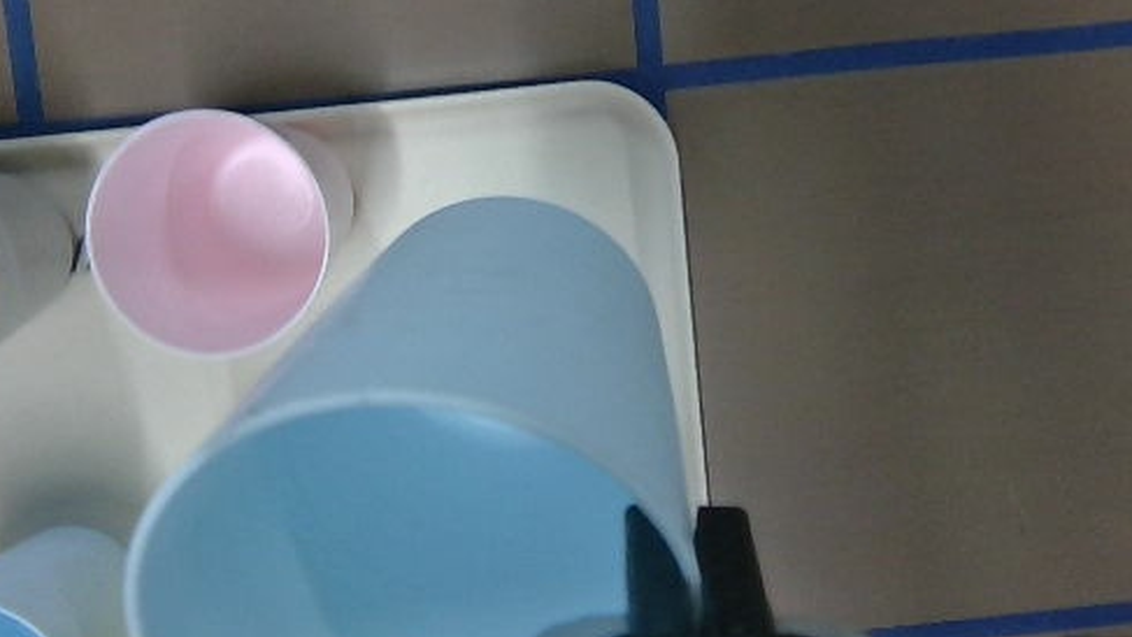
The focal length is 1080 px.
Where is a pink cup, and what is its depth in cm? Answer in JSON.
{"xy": [217, 219], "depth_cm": 42.5}
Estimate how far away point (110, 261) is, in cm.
38.5
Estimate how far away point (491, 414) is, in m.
0.118
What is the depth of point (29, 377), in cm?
43.4
